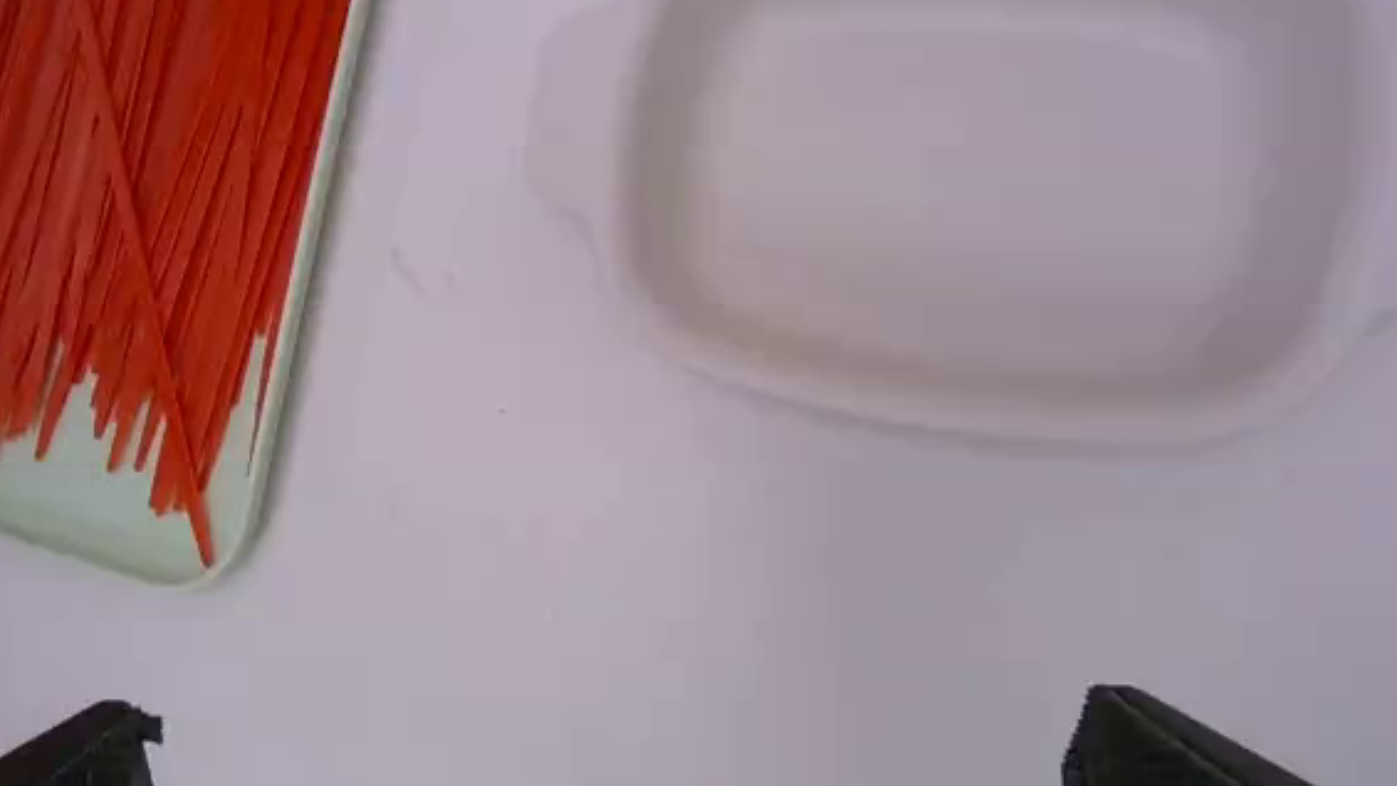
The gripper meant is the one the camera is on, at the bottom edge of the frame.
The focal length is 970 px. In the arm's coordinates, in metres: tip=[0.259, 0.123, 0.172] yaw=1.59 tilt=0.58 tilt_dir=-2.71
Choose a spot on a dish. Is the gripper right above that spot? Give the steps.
Dish: pixel (1002, 161)
Going straight down, the gripper lands at: (794, 558)
Error right in the picture ≈ 0.063 m
Error up in the picture ≈ 0.116 m
Picture right, in the arm's axes = (cos(yaw), sin(yaw)) = (cos(1.59), sin(1.59)) = (-0.019, 1.000)
Picture up, in the arm's axes = (-sin(yaw), cos(yaw)) = (-1.000, -0.019)
Move = error right × picture right + error up × picture up = 0.063 × (-0.019, 1.000) + 0.116 × (-1.000, -0.019) = (-0.117, 0.061) m
Goal = tip + move = (0.259, 0.123) + (-0.117, 0.061) = (0.142, 0.184) m
Length of the move = √((-0.117)² + 0.061²) = 0.132 m
Lined up (within 0.02 m)? 0.132 ≥ 0.02, so no
